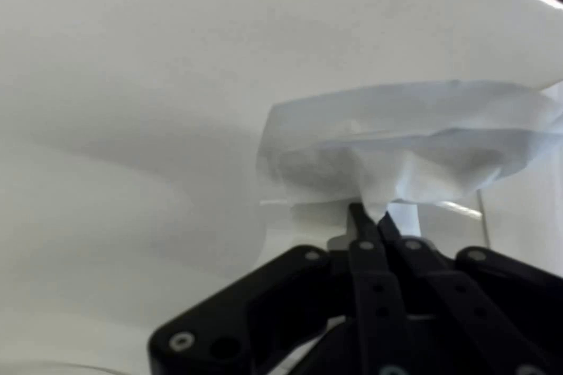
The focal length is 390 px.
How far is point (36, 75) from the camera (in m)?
0.17
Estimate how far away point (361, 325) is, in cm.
8.3
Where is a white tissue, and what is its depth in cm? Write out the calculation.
Location: (411, 143)
Edges: (411, 83), (428, 202)
Apparent size = √((428 − 411)² + (202 − 83)²) = 120 px
Actual size ≈ 5.0 cm
Distance = focal length × actual size / apparent size = 390 × 5.0 / 120 = 16.2 cm
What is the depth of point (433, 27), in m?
0.20
